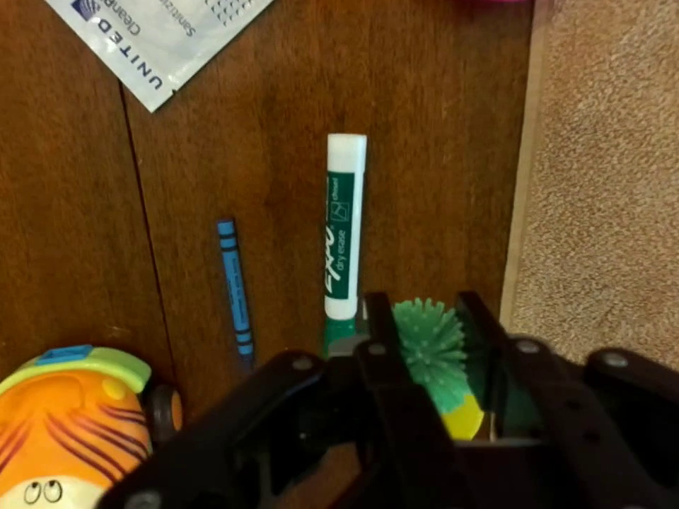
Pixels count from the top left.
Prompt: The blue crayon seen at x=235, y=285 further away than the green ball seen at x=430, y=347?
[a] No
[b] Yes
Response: b

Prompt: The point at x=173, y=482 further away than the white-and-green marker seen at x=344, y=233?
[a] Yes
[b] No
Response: b

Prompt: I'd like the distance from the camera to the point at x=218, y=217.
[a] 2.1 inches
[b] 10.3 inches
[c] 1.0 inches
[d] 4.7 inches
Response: b

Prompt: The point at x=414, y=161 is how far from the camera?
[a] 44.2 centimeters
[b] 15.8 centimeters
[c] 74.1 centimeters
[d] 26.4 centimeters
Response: d

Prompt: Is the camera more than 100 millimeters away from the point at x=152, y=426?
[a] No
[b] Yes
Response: b

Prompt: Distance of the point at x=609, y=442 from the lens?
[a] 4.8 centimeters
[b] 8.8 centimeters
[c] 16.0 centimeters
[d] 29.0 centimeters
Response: b

